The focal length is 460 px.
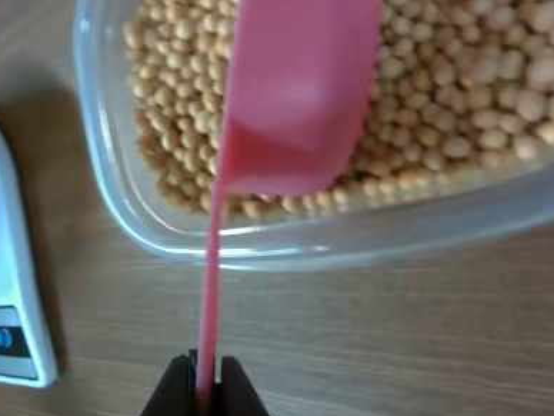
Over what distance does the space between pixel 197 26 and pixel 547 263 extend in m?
0.14

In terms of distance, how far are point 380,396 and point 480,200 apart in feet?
0.39

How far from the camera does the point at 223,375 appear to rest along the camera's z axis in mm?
82

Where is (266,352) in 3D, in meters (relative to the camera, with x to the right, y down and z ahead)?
(-0.006, 0.068, 0.221)

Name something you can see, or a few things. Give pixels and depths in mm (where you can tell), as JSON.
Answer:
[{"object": "pink scoop", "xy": [304, 69], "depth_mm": 114}, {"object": "clear tub", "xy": [327, 232]}]

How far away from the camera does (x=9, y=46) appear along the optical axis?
0.30 m

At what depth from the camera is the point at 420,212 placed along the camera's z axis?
11.8 cm

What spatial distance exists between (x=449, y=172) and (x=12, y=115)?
0.30 m

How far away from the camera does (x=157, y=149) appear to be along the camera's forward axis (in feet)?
0.54

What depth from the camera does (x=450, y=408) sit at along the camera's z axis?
0.18 metres

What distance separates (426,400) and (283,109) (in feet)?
0.44

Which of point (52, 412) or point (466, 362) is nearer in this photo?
point (466, 362)

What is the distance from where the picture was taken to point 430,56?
14.5 centimetres

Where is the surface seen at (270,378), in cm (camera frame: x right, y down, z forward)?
(-0.4, 8.1, 22.2)

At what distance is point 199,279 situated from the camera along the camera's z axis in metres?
0.24

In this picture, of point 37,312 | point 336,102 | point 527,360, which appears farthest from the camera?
point 37,312

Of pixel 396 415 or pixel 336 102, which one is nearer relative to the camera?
pixel 336 102

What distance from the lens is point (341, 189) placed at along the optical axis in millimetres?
148
